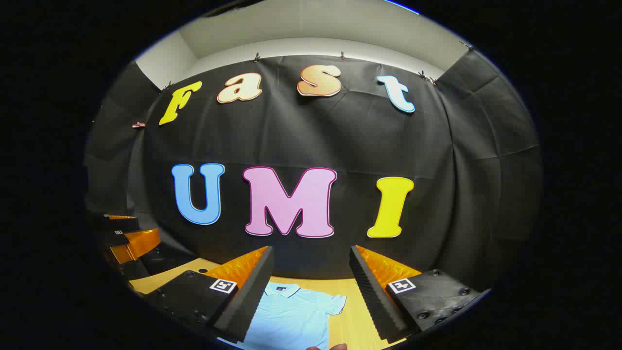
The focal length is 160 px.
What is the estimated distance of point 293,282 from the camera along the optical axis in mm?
601

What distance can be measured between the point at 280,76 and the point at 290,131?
0.382m

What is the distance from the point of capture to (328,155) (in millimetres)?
571

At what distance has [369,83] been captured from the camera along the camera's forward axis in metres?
0.603

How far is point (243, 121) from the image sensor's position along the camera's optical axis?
0.563 metres

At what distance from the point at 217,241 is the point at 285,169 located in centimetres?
49.8

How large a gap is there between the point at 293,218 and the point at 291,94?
58.7 centimetres

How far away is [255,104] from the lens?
1.874 feet

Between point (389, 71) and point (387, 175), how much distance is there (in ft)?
2.400

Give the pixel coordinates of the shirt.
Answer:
(291, 315)

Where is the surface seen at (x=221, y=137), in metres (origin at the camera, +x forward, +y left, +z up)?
(0.555, 0.377, 0.198)

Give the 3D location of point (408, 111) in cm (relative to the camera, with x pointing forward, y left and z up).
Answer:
(60.0, -48.8, 39.0)

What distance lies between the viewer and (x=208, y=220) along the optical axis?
21.64 inches

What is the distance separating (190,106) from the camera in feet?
1.776

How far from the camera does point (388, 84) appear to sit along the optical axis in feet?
1.999
